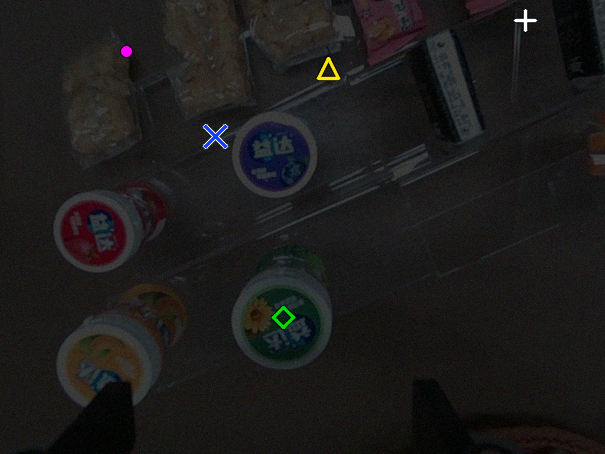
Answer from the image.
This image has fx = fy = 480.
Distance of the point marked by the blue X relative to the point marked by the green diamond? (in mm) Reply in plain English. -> From the point marked by the green diamond to the point marked by the blue X it is 261 mm.
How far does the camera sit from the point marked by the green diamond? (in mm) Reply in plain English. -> The distance from the camera to the point marked by the green diamond is 258 mm.
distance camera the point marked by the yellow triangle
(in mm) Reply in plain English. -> The point marked by the yellow triangle is at a depth of 448 mm.
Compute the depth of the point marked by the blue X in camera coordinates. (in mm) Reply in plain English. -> The point marked by the blue X has a depth from the camera of 467 mm.
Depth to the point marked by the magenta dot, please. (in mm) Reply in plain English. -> The camera sees the point marked by the magenta dot at a depth of 446 mm.
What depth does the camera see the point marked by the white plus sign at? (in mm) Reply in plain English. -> The distance from the camera to the point marked by the white plus sign is 437 mm.
